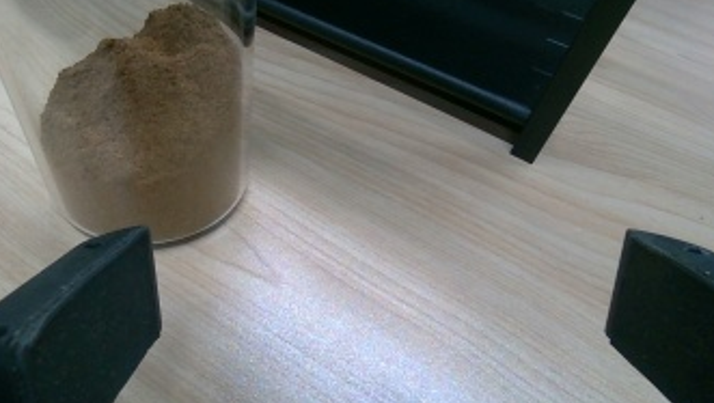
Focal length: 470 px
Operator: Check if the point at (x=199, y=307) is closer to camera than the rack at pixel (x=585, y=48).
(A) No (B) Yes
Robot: B
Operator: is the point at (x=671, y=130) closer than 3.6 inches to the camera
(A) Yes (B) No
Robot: B
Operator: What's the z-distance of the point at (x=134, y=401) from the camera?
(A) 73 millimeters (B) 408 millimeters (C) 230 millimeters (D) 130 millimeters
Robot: A
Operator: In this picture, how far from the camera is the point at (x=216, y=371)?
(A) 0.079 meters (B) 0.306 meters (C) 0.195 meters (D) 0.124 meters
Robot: A
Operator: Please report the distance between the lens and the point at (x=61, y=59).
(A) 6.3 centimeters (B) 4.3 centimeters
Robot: A
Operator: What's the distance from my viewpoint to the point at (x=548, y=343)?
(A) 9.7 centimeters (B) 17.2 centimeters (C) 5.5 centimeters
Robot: A
